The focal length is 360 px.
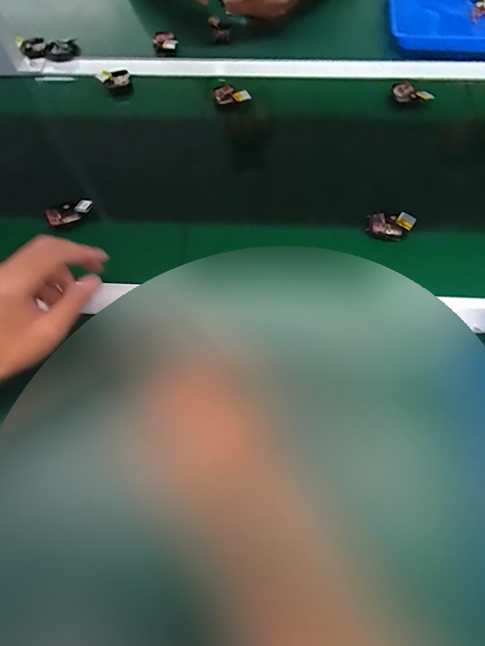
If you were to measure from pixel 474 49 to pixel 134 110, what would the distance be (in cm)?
56.3

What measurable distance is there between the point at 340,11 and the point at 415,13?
0.156 metres

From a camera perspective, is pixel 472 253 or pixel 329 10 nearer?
pixel 472 253

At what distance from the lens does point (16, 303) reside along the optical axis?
0.302 m

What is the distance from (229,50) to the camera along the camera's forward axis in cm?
65.1

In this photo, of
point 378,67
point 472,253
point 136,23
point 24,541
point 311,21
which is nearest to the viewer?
point 24,541

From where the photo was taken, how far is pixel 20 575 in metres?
0.377

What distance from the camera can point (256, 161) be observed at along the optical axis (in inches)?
41.65

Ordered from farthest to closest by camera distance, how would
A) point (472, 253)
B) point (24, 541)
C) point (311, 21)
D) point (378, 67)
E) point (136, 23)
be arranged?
point (136, 23), point (311, 21), point (378, 67), point (472, 253), point (24, 541)

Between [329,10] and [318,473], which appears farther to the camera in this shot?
[329,10]

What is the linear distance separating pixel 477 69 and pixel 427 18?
202 millimetres

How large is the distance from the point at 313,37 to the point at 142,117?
0.426 meters

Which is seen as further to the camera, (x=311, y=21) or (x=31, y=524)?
(x=311, y=21)

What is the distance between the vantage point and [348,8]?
762mm

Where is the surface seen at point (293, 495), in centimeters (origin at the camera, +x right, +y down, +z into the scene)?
(6.1, 20.9, 44.1)

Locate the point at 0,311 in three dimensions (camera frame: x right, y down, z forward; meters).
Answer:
(-0.201, -0.010, 0.302)

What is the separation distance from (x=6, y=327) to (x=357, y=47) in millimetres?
952

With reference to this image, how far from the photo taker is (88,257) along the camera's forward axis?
0.353 m

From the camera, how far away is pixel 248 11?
1.964ft

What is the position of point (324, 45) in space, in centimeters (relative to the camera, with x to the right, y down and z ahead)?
(17.9, -61.1, 80.2)

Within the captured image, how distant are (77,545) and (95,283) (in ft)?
0.950

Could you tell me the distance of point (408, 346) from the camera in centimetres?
41.3

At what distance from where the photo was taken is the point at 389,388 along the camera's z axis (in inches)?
16.66
